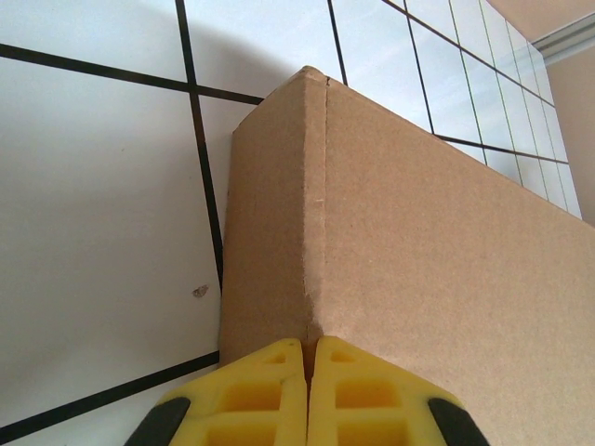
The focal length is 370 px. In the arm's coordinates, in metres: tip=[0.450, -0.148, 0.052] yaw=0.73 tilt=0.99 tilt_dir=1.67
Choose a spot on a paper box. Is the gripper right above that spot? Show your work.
Paper box: at (409, 233)
Going straight down, the gripper lands at: (217, 351)
Gap right in the image ≈ 0.045 m
Gap up in the image ≈ 0.040 m
Image right, in the arm's axes = (cos(yaw), sin(yaw)) = (cos(0.73), sin(0.73)) = (0.745, 0.667)
Image up, in the arm's axes = (-sin(yaw), cos(yaw)) = (-0.667, 0.745)
Move = gap right × image right + gap up × image up = 0.045 × (0.745, 0.667) + 0.040 × (-0.667, 0.745) = (0.007, 0.060) m
Target = tip + move = (0.450, -0.148) + (0.007, 0.060) = (0.457, -0.088) m
Distance to move = √(0.007² + 0.060²) = 0.060 m
Lined up (within 0.02 m)? 0.060 ≥ 0.02, so no
